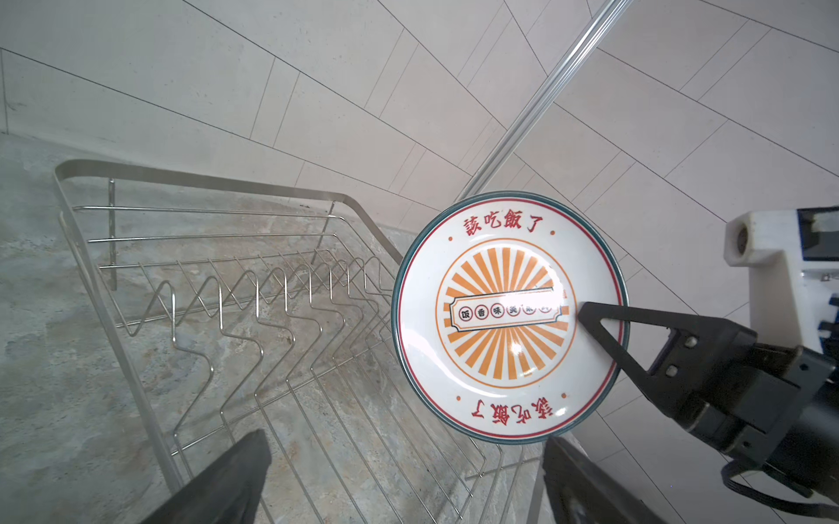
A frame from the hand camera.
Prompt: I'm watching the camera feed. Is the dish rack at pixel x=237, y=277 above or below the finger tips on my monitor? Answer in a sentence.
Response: In the shot, the dish rack at pixel x=237, y=277 is above the finger tips.

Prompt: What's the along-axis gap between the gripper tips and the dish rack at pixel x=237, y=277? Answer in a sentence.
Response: The axial distance from the jaws to the dish rack at pixel x=237, y=277 is 27.0 centimetres.

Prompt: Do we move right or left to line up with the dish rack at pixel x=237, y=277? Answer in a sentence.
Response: Compared with the jaws, the dish rack at pixel x=237, y=277 is off to the left.

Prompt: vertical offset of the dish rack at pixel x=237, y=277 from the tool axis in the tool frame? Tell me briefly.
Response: Shift 7.4 centimetres down.

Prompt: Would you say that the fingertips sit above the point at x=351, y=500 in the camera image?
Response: Yes.

